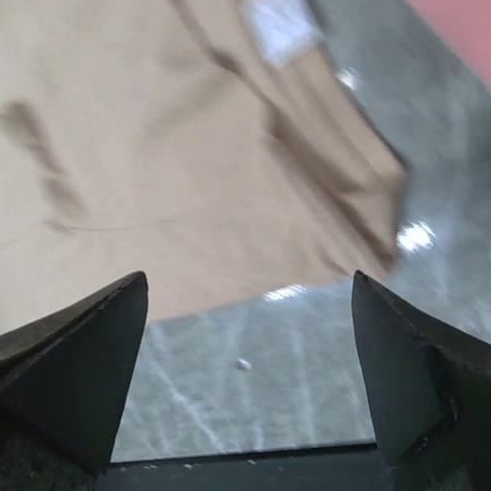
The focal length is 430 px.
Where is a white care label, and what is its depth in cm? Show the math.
Position in the image: (279, 15)
Edge pixels: (253, 33), (308, 7)
Size in the image = √((308 − 253)² + (33 − 7)²) = 61 px
Actual size ≈ 3.1 cm
Distance from the camera = focal length × actual size ÷ size in the image = 430 × 3.1 ÷ 61 = 21.9 cm
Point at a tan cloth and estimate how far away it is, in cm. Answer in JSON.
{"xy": [106, 131], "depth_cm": 29.7}
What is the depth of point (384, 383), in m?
0.106
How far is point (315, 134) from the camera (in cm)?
22.6
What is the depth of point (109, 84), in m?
0.282
